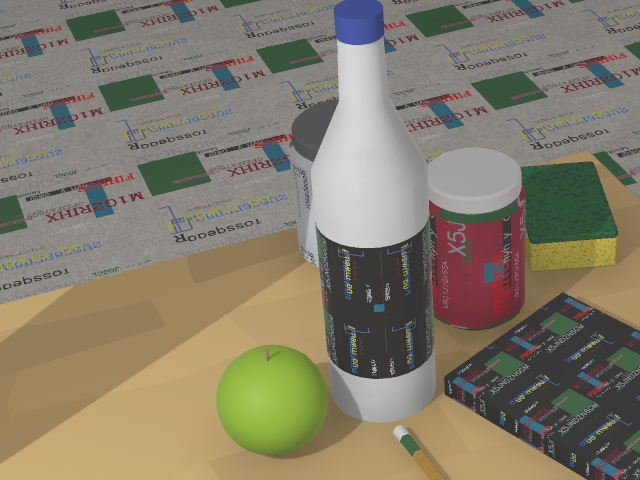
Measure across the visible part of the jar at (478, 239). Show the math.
Actual size: about 13.5 cm
Endpoints: (475, 148), (482, 329)
Size in the image = sqrt((482 - 475)^2 + (329 - 148)^2) = 181 px
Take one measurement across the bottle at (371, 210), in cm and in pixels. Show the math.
Actual size: about 7.4 cm
Endpoints: (314, 213), (428, 208)
Size in the image = sqrt((428 - 314)^2 + (213 - 208)^2) = 114 px
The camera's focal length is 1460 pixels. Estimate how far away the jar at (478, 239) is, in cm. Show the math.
Depth = focal length * actual size / size in the image = 1460 * 13.5 / 181 = 108.9 cm
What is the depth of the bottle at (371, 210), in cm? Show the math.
Depth = focal length * actual size / size in the image = 1460 * 7.4 / 114 = 94.8 cm
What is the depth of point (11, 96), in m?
2.88
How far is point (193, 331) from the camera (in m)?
1.13
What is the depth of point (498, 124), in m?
2.65
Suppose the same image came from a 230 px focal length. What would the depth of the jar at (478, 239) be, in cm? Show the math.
Depth = focal length * actual size / size in the image = 230 * 13.5 / 181 = 17.2 cm
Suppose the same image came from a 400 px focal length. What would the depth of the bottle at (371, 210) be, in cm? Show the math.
Depth = focal length * actual size / size in the image = 400 * 7.4 / 114 = 26.0 cm
